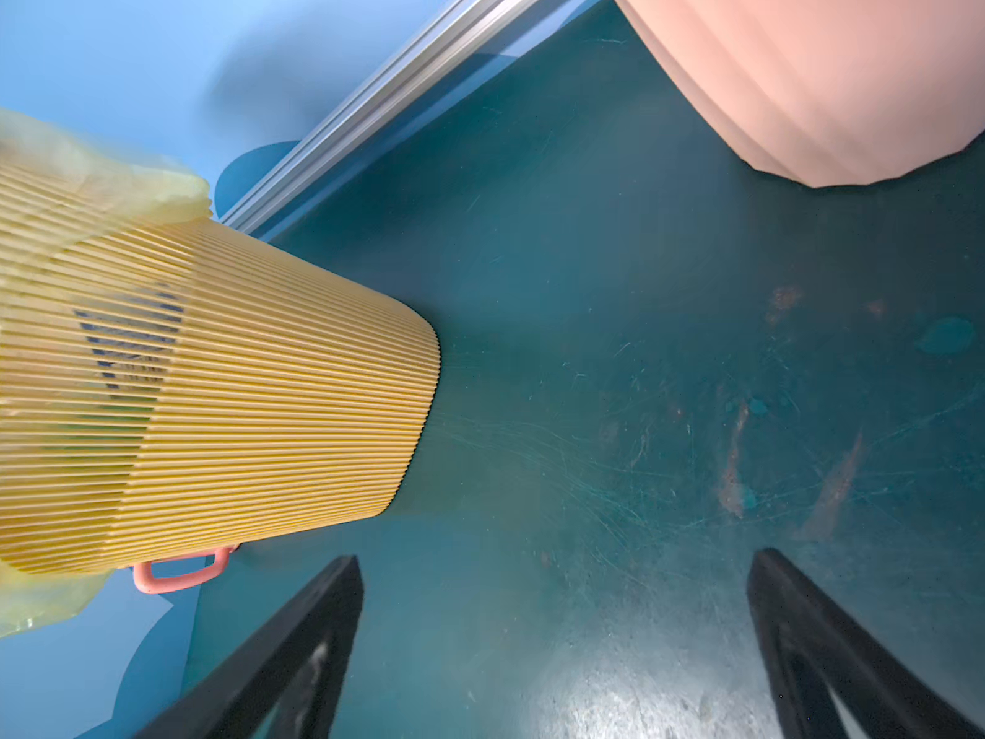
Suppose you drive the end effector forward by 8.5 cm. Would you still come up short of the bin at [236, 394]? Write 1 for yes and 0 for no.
1
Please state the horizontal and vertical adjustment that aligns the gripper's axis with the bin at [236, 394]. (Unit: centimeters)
The in-plane displacement from the gripper axis to the bin at [236, 394] amounts to 19.2 cm left and 6.2 cm down.
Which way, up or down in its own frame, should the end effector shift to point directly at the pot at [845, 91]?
For pointing at the pot at [845, 91], the required vertical shift in the gripper's own frame is up.
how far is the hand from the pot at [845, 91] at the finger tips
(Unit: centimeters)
Distance from the claw tips to the pot at [845, 91] is estimated at 17.8 cm.
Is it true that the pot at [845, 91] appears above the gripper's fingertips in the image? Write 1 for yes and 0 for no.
1.
